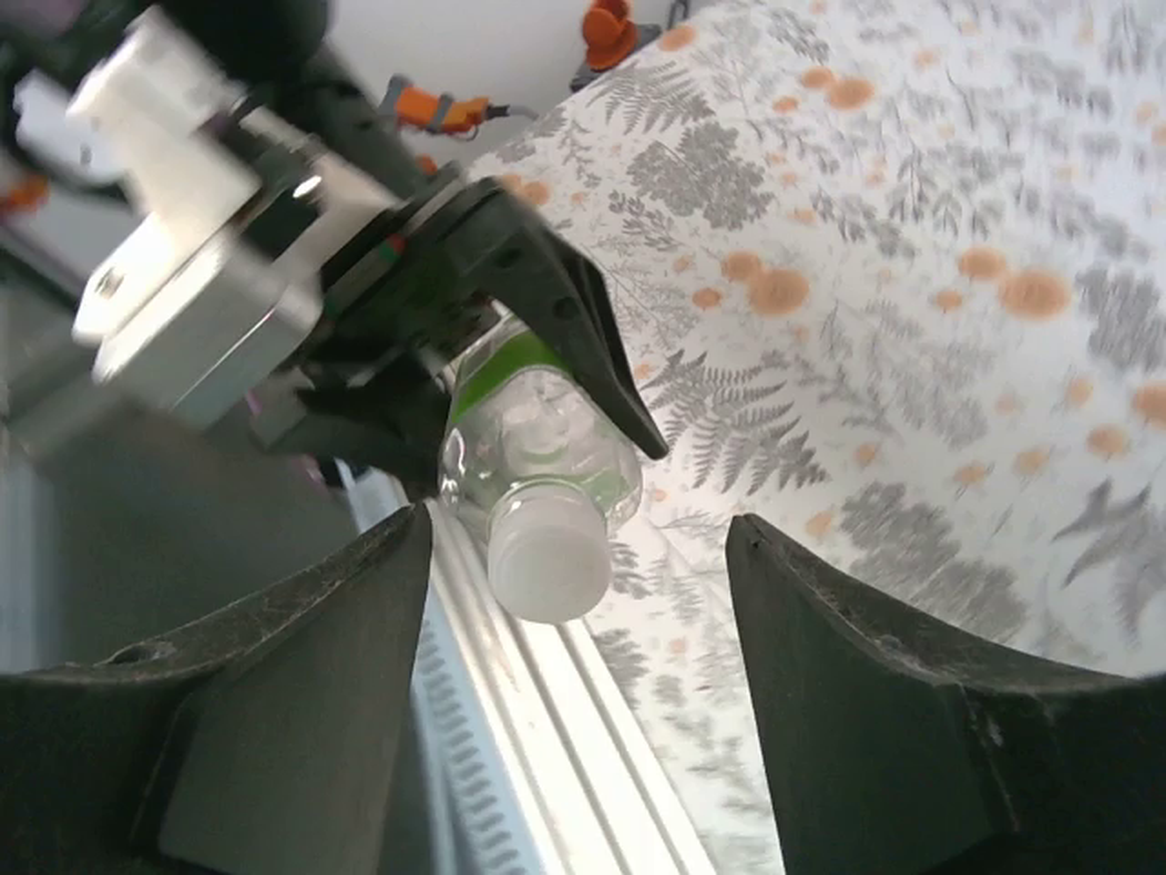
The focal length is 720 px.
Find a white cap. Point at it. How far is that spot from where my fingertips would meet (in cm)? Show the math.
Where the fingertips would meet: pixel (578, 527), depth ≈ 14.9 cm
White cap: pixel (549, 556), depth ≈ 18.0 cm
Forward = object depth - fingertip depth = 18.0 - 14.9 = 3.1 cm
Right of the fingertips ≈ -0.8 cm
Down from the fingertips ≈ 1.2 cm
Straight-line distance = √(forward² + right² + down²) = √(3.1² + (-0.8)² + 1.2²) = 3.4 cm
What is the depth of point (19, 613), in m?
0.684
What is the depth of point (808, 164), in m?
0.609
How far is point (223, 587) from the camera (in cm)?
61.1
